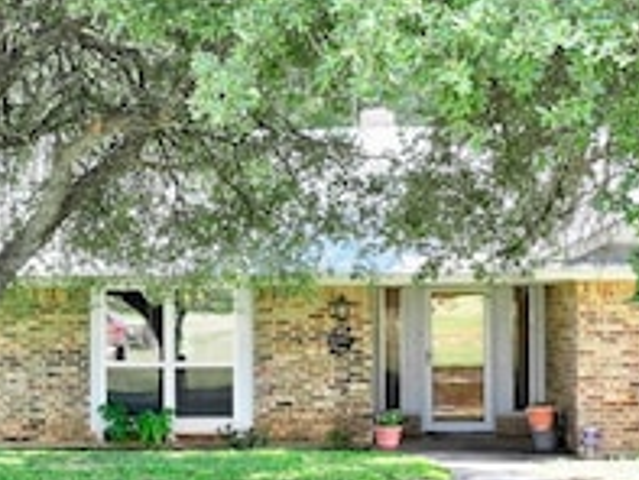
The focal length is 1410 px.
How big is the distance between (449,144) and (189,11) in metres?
5.71

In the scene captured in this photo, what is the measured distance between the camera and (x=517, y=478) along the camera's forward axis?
15.7 metres

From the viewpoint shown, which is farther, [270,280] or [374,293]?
[374,293]

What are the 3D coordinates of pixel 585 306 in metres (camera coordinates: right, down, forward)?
(3.35, 0.85, 18.15)

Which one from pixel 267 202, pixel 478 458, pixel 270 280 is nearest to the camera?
pixel 267 202

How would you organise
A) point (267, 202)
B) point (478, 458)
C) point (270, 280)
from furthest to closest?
point (478, 458)
point (270, 280)
point (267, 202)

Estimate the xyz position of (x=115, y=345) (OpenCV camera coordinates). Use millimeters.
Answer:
(-2848, 1467, 19458)

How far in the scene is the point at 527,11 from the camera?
5.14 metres

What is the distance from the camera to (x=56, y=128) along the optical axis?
11.4m

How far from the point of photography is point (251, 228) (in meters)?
12.8

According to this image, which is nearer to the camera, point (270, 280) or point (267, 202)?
point (267, 202)

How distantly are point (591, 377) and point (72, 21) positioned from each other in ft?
36.4

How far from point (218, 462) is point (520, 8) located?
12.1 meters

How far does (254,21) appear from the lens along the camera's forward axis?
5.76m

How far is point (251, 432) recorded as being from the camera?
1913 centimetres

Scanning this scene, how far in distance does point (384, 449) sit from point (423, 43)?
14.2 metres

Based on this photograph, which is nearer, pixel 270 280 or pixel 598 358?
pixel 270 280

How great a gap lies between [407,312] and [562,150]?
11.5 meters

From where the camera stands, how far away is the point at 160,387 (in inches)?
766

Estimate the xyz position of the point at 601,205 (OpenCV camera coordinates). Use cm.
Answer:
(158, -19, 813)

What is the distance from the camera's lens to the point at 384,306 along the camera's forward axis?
20.9 m

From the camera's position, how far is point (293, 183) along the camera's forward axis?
39.8 ft

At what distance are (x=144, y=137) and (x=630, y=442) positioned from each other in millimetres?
9665
